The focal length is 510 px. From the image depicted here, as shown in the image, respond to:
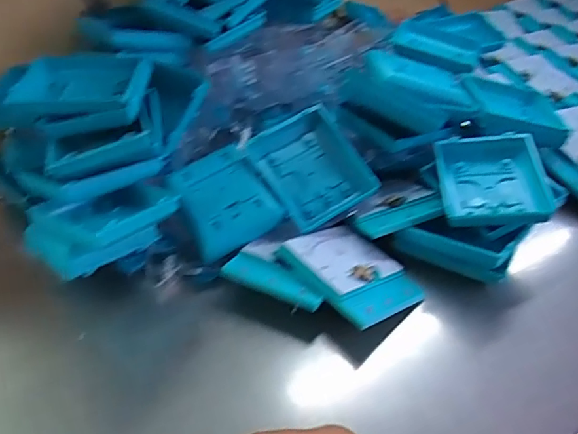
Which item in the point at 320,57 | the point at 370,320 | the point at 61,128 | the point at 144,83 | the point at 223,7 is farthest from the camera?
the point at 320,57

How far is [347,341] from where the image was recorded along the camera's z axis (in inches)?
17.94

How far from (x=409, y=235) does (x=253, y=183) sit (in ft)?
0.54

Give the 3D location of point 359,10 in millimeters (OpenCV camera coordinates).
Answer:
(116, -339, 845)

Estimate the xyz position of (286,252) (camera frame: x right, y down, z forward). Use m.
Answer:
(-0.002, 0.033, 0.483)

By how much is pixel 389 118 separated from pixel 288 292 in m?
0.22

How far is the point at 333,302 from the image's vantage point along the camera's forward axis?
445 mm

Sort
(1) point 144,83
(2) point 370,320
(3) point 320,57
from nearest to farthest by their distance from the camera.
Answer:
(2) point 370,320
(1) point 144,83
(3) point 320,57

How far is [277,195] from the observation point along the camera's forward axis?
0.51 meters

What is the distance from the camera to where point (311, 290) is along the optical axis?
45.8 centimetres

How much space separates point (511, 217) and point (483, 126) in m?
0.15

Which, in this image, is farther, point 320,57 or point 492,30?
point 492,30

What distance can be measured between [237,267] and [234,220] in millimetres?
48

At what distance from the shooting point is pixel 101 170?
0.48 metres

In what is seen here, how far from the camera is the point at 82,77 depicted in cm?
54.2

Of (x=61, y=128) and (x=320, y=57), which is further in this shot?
(x=320, y=57)

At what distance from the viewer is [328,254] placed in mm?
490

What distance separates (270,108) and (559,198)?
1.219 feet

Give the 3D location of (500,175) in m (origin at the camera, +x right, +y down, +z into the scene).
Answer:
(0.220, -0.043, 0.534)

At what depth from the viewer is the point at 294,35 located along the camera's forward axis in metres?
0.77

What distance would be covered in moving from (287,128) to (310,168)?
0.05 metres

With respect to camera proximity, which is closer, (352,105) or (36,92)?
(36,92)

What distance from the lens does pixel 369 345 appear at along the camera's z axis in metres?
0.45
